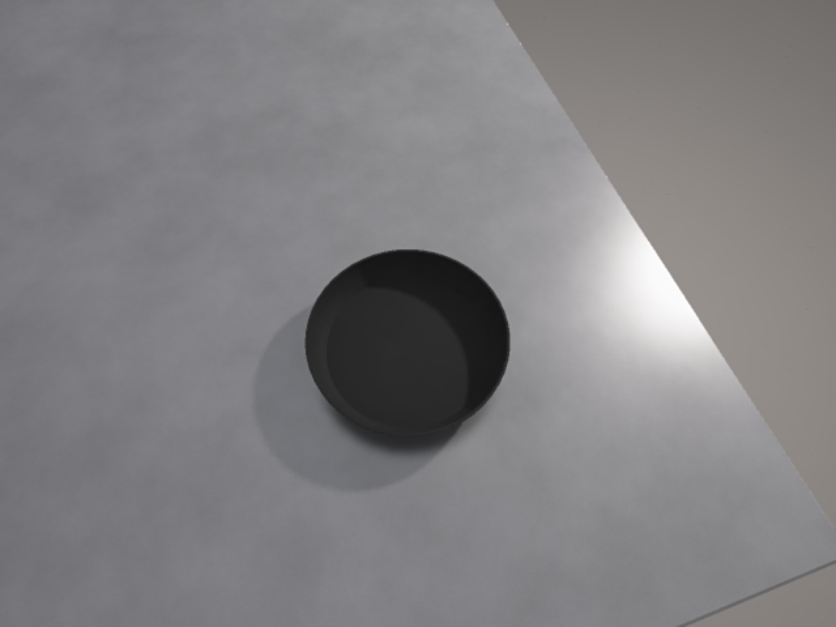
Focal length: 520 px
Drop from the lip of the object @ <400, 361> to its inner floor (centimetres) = 2.0
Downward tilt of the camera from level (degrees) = 62
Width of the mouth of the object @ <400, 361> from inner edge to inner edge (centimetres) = 12.7
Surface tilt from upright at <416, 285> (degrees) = 89
